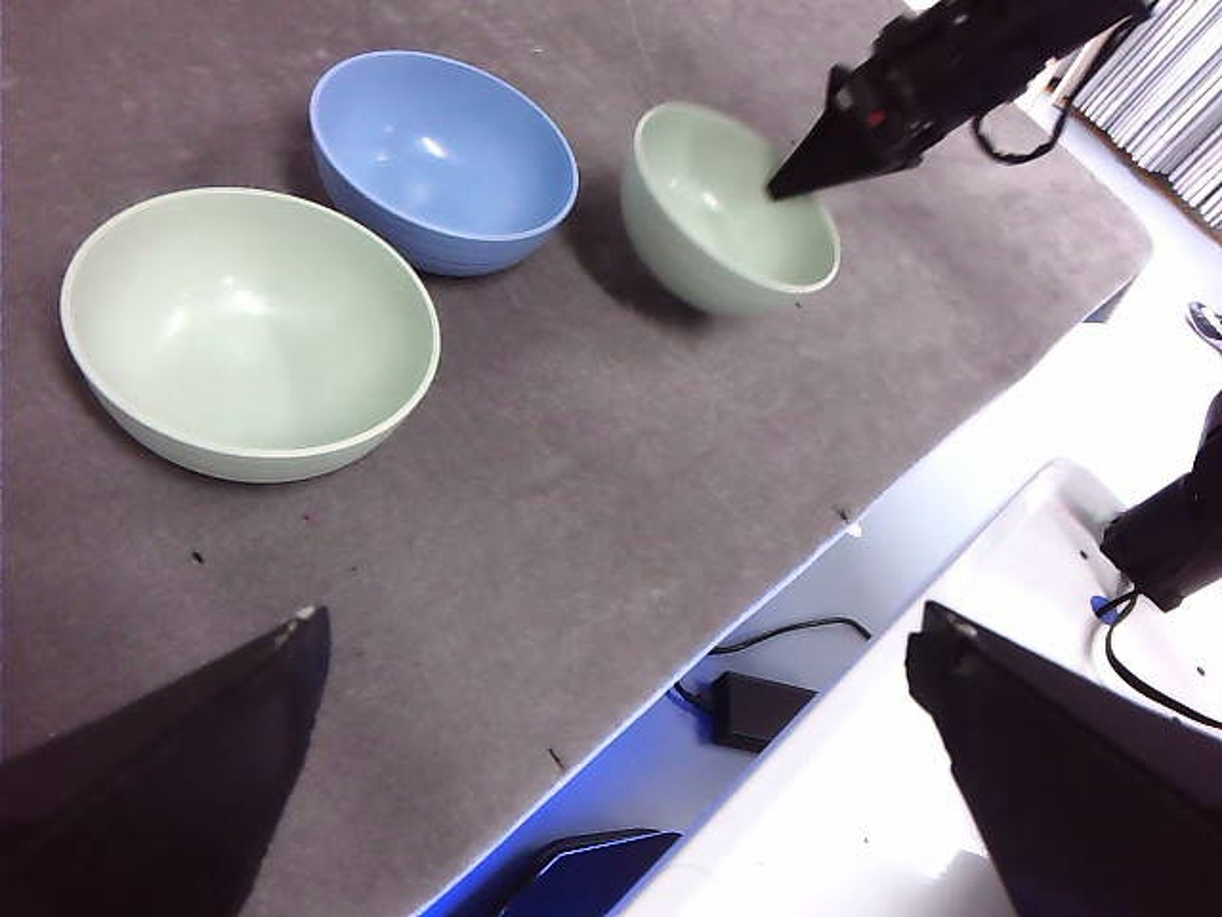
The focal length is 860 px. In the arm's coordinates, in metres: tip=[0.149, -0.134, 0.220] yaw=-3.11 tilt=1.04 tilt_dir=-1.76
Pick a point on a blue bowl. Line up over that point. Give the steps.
Blue bowl: pixel (443, 140)
Spot straight below the gripper: (401, 899)
Gap right in the picture ≈ -0.038 m, after correcting for the viewing angle (in raw pixels, the point is right of the landing spot)
Gap up in the picture ≈ 0.391 m
Picture right, in the arm's axes = (cos(yaw), sin(yaw)) = (cos(-3.11), sin(-3.11)) = (-1.000, -0.032)
Picture up, in the arm's axes = (-sin(yaw), cos(yaw)) = (0.032, -1.000)
Move = gap right * picture right + gap up * picture up = -0.038 * (-1.000, -0.032) + 0.391 * (0.032, -1.000) = (0.051, -0.390) m
New position = tip + move = (0.149, -0.134) + (0.051, -0.390) = (0.200, -0.524) m
Length of the move = sqrt(0.051^2 + (-0.390)^2) = 0.393 m
Lined up before moving (within 0.02 m)? 0.393 >= 0.02, so no
